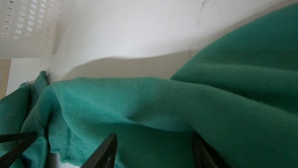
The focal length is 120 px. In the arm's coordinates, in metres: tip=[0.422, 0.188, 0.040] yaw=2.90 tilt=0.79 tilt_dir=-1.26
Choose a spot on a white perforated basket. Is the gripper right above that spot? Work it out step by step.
White perforated basket: at (20, 8)
Spot straight below the gripper: (164, 131)
Offset right in the picture: about -0.240 m
Offset up in the picture: about 0.174 m
Picture right, in the arm's axes = (cos(yaw), sin(yaw)) = (cos(2.90), sin(2.90)) = (-0.971, 0.239)
Picture up, in the arm's axes = (-sin(yaw), cos(yaw)) = (-0.239, -0.971)
Move = offset right * picture right + offset up * picture up = -0.240 * (-0.971, 0.239) + 0.174 * (-0.239, -0.971) = (0.191, -0.226) m
Goal = tip + move = (0.422, 0.188) + (0.191, -0.226) = (0.613, -0.038) m
Length of the move = sqrt(0.191^2 + (-0.226)^2) = 0.296 m
Lined up (within 0.02 m)? 0.296 >= 0.02, so no
